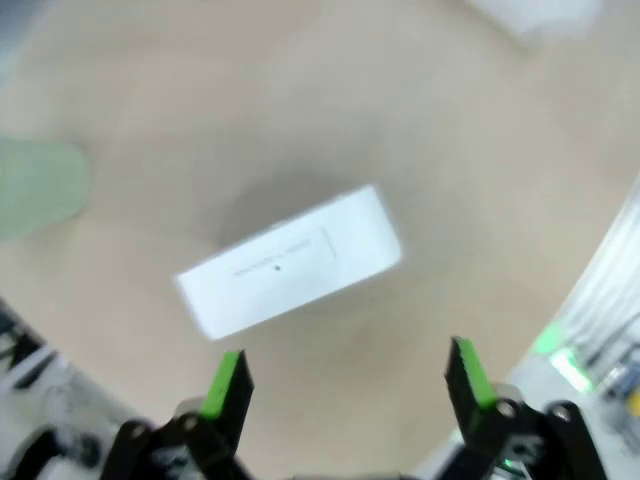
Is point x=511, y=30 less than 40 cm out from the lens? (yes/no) Yes.
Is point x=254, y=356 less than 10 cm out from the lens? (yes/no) No.
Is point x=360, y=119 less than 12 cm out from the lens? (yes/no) No.
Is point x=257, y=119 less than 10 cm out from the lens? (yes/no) No.
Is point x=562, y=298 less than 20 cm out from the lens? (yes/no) No.
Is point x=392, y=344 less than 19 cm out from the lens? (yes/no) No.
